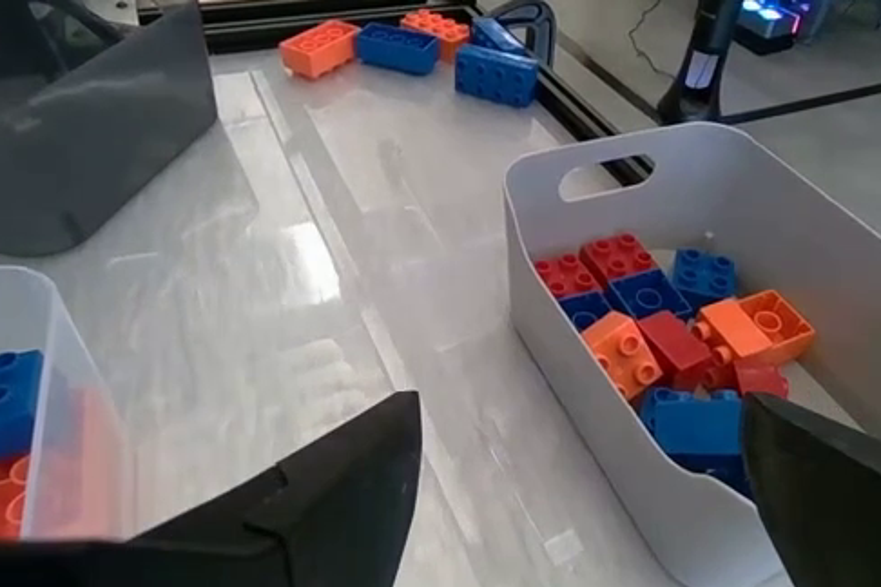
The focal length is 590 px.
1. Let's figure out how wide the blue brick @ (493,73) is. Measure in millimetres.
Somewhere near 36 millimetres.
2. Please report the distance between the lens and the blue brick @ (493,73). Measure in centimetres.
45.4 centimetres, roughly.
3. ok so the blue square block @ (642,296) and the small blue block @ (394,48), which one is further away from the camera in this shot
Farther: the small blue block
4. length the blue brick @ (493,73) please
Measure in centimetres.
I'd say 6.3 centimetres.
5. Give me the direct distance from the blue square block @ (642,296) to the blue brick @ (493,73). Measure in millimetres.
About 254 millimetres.
